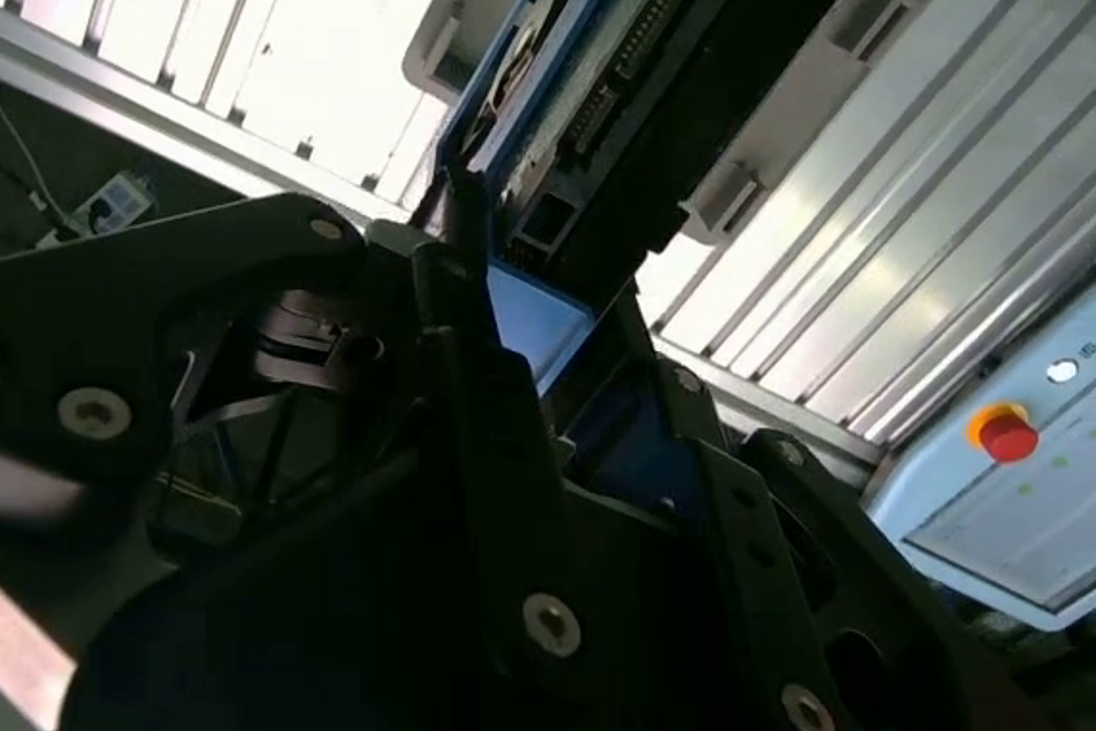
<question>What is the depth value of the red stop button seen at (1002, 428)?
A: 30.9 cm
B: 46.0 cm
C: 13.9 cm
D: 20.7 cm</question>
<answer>B</answer>
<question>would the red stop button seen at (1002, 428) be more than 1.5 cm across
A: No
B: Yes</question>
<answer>B</answer>
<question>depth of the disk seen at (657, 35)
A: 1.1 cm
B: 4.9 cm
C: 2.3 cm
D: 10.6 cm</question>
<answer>D</answer>
